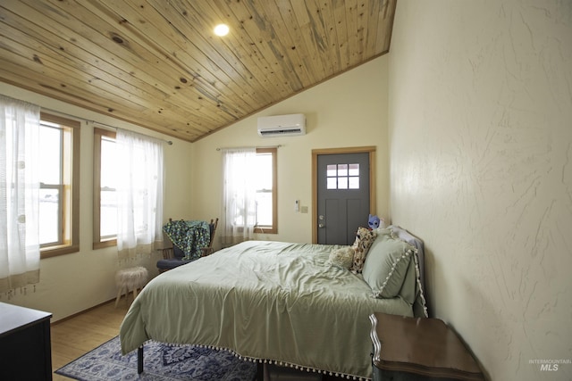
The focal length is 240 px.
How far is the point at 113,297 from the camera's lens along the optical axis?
310 centimetres

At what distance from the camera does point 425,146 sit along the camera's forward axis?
156 centimetres

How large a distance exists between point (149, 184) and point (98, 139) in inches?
33.0

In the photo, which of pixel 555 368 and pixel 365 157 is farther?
pixel 365 157

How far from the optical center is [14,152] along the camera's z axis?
211 centimetres

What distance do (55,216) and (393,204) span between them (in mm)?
3909

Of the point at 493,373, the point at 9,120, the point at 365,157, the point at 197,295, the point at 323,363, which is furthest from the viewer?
the point at 365,157

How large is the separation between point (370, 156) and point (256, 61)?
2061 millimetres

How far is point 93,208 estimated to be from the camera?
2838 mm

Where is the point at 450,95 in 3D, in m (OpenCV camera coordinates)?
(0.79, -0.45, 1.13)

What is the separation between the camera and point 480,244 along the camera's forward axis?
880 mm

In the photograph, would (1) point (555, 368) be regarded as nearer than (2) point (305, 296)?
Yes

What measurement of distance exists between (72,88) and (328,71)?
3137 mm

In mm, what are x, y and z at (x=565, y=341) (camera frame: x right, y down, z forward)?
(607, 328, 511)

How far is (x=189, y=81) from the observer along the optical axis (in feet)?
9.18

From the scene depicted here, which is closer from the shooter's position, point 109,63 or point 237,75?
point 109,63

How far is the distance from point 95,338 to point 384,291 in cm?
270

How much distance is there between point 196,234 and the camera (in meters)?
3.49

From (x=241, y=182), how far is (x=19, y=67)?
2.67 m

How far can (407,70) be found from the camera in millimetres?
2129

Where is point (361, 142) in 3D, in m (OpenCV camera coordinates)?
(1.14, -0.73, 3.56)

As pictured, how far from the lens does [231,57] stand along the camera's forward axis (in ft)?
8.57

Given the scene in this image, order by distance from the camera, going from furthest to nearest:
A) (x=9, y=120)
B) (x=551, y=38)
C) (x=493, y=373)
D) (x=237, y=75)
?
(x=237, y=75) → (x=9, y=120) → (x=493, y=373) → (x=551, y=38)
